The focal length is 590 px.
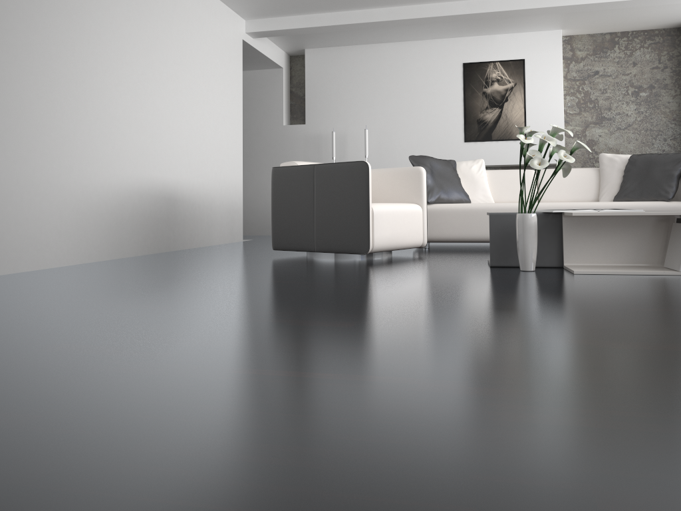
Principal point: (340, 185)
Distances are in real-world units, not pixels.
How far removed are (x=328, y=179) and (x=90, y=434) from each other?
312cm

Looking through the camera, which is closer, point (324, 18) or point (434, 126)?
point (324, 18)

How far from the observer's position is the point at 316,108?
7.81m

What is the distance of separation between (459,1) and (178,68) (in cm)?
297

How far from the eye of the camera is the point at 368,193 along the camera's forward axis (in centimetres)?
379

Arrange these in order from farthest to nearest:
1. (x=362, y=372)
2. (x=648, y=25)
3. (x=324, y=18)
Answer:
1. (x=648, y=25)
2. (x=324, y=18)
3. (x=362, y=372)

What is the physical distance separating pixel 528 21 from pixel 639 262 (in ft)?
14.2

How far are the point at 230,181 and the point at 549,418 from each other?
5458mm

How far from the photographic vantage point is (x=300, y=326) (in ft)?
5.66

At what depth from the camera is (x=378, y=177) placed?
180 inches

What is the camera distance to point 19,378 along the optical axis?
121 cm

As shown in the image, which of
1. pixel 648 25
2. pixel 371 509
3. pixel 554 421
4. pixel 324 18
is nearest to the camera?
pixel 371 509

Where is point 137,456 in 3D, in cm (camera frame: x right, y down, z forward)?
(-28, 38, 82)

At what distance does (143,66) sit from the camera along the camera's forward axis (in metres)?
4.61

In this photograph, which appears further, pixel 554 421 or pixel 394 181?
pixel 394 181

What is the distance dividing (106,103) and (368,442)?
150 inches

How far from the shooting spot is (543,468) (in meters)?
0.77

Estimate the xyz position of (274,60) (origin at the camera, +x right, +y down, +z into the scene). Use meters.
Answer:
(-0.86, -1.62, 7.59)

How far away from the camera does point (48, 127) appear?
3591mm

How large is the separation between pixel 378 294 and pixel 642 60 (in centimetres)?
628

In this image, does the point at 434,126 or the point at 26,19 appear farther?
the point at 434,126

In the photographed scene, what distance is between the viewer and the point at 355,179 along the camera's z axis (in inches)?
151

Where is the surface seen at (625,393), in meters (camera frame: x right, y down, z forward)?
(0.52, 0.38, 1.08)
